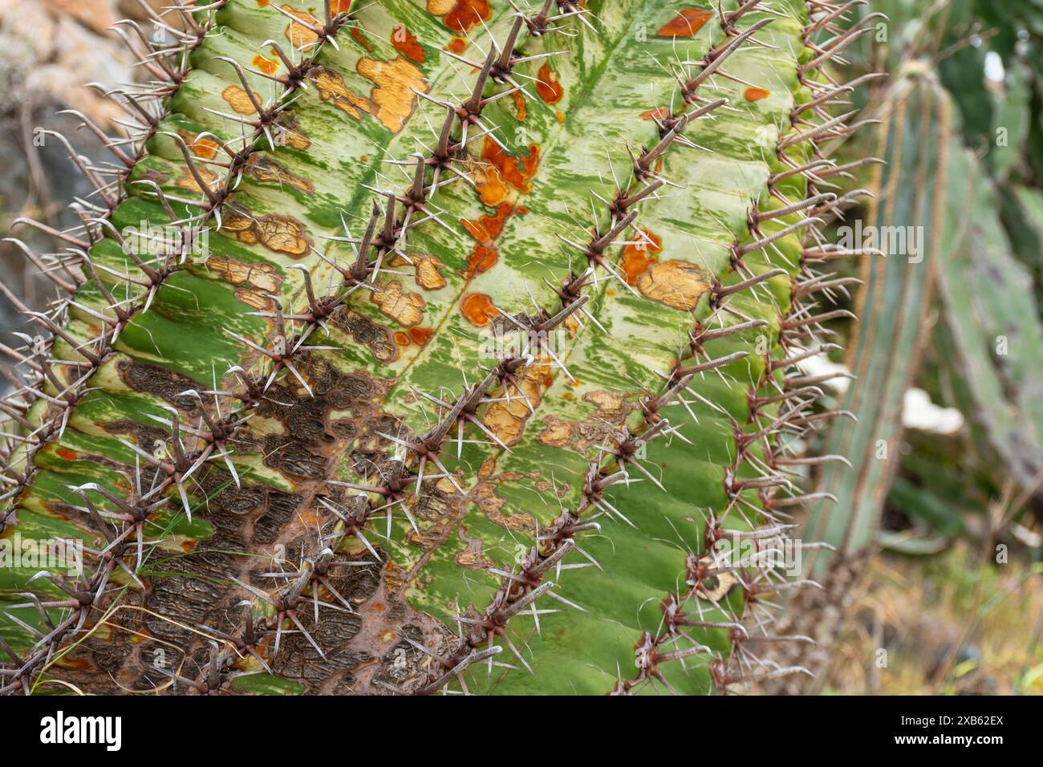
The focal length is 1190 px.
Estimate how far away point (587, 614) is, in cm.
54.0
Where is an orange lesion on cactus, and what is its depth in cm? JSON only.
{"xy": [392, 89], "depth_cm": 55.3}
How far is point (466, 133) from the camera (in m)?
0.540
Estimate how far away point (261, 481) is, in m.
0.534
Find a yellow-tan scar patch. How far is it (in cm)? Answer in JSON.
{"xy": [269, 233], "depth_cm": 54.1}
